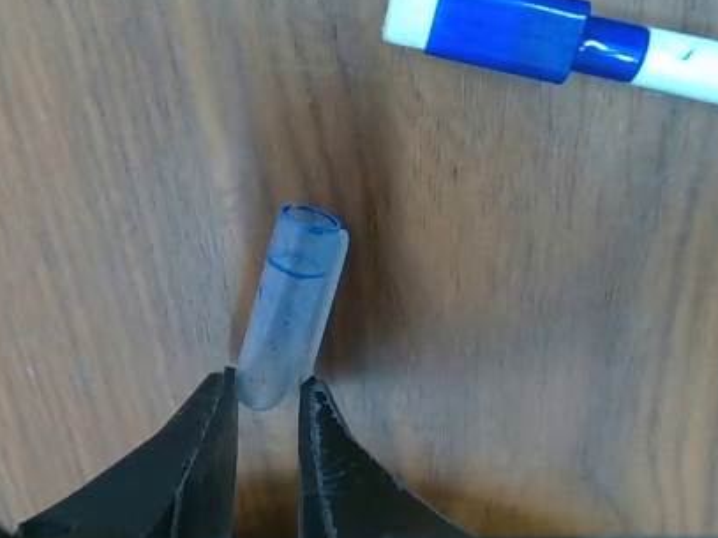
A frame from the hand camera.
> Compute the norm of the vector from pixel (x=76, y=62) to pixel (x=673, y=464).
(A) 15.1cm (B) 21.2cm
A
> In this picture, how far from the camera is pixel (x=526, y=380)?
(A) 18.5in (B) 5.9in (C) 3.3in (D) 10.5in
B
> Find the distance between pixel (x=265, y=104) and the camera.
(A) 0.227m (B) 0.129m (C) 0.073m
B
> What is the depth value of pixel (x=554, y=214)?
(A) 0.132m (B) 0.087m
A
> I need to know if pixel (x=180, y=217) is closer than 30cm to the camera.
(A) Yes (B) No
A
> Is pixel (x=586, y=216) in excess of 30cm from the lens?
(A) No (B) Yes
A
